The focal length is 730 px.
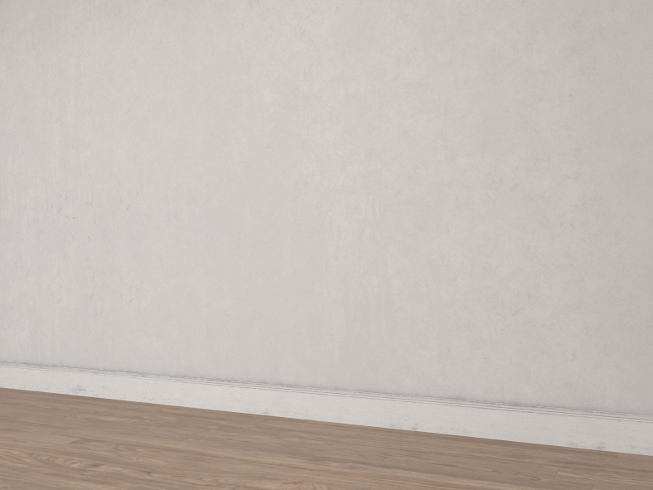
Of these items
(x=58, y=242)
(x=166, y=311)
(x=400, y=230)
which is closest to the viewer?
(x=400, y=230)

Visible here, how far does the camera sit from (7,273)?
13.2 feet

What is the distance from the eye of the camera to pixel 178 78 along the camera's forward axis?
11.5 feet

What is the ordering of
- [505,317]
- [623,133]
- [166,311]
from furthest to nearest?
1. [166,311]
2. [505,317]
3. [623,133]

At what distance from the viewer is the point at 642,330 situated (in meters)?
2.59

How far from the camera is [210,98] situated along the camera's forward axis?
11.3ft

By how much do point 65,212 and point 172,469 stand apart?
1.88 metres

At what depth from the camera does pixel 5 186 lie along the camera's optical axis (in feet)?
13.3

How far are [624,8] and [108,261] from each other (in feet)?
8.48

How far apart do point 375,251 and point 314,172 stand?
1.46 ft

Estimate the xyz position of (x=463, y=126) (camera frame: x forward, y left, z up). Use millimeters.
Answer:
(2887, -538, 464)

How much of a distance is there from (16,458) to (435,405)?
5.11 feet

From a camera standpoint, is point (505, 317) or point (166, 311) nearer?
point (505, 317)

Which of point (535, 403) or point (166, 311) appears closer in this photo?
point (535, 403)

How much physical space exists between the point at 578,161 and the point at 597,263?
0.38 metres

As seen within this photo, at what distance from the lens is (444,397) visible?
2.91 meters

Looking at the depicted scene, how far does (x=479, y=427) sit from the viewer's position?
2.82 meters

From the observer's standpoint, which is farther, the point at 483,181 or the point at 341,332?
the point at 341,332

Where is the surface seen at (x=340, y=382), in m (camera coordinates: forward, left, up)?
(3.12, -0.06, -0.58)

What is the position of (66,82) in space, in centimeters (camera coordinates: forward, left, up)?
(384, 136, 85)

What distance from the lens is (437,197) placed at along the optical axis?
9.62 feet

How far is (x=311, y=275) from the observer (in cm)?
318

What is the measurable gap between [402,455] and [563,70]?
4.97 feet
